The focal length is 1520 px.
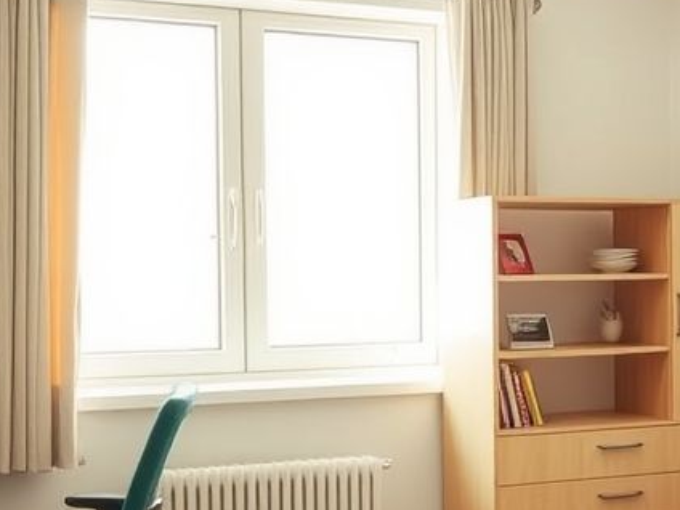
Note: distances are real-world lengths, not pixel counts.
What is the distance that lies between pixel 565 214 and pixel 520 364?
0.61 m

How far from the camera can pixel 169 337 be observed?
527cm

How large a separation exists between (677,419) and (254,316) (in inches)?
59.6

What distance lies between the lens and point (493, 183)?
5403 mm

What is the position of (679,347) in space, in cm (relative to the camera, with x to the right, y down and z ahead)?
(118, 32, 523)

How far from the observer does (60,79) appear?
4.92 meters

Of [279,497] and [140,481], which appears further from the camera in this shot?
[279,497]

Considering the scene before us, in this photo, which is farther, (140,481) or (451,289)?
(451,289)

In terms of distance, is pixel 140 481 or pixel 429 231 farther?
pixel 429 231

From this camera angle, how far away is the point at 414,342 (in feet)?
18.4

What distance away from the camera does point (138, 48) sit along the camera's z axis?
207 inches

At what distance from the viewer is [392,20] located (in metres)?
5.54

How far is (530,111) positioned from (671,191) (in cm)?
73

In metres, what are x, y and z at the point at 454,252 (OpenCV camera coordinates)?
(0.40, -0.01, 5.36)

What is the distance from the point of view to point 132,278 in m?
5.23

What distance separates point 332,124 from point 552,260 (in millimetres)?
934

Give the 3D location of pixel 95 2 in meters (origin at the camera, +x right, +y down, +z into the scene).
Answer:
(-0.78, -0.81, 5.21)

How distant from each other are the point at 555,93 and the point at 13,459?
231cm

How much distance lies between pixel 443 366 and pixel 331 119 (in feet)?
3.15

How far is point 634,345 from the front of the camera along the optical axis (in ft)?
17.8

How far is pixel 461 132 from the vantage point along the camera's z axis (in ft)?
17.6
